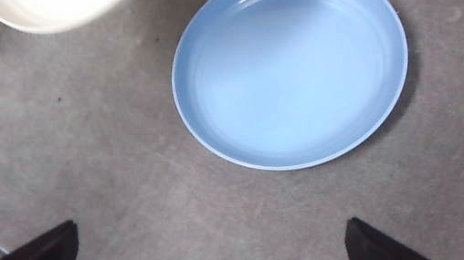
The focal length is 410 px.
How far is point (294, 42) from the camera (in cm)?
37.9
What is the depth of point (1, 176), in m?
0.423
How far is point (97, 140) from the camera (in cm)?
40.7
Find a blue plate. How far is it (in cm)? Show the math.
Pixel: (290, 66)
Edge pixels: (173, 67), (406, 67)
Apparent span = 406 − 173 = 233 px
Real span ≈ 19.7 cm
Depth = focal length × real span / apparent span = 410 × 19.7 / 233 = 34.7 cm
